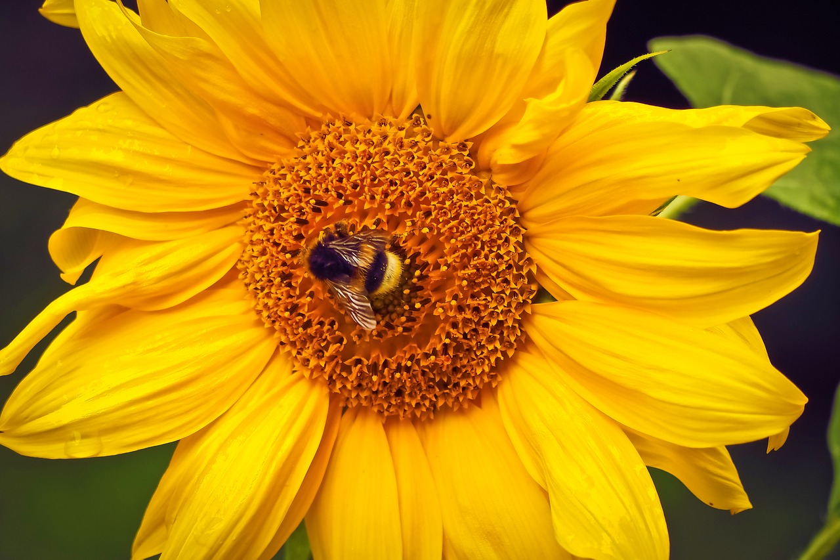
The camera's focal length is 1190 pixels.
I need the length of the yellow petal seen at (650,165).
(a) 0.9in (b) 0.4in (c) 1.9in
c

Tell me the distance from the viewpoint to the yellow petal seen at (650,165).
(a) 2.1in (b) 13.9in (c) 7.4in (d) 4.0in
c

